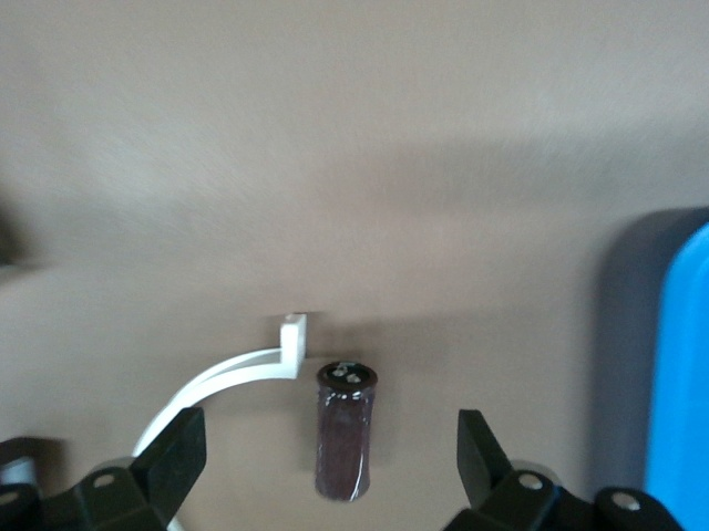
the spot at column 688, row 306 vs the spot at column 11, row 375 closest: The spot at column 688, row 306.
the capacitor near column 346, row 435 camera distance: 202 millimetres.
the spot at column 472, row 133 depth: 198 millimetres.
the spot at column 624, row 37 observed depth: 188 millimetres.
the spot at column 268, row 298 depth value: 216 millimetres.
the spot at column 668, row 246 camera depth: 208 millimetres.
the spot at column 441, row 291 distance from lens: 214 millimetres.
